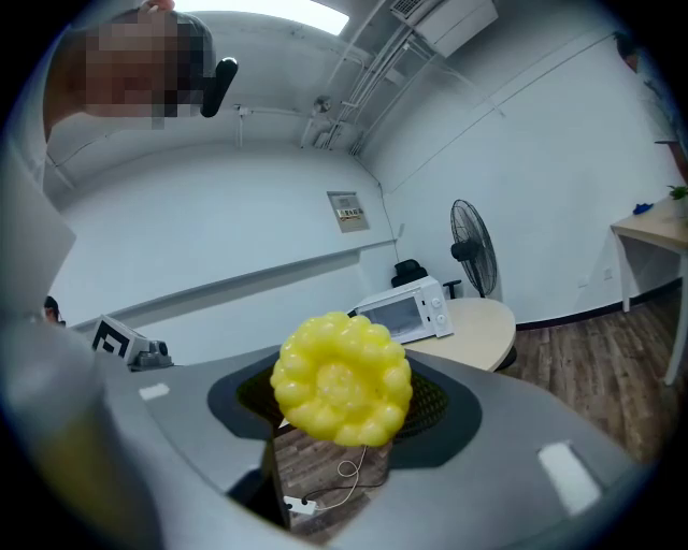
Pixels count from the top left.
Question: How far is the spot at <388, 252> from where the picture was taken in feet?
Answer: Estimated at 6.7 feet.

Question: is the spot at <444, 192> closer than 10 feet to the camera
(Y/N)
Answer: Y.

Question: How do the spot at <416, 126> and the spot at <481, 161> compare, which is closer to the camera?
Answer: Looks like the spot at <481, 161>.

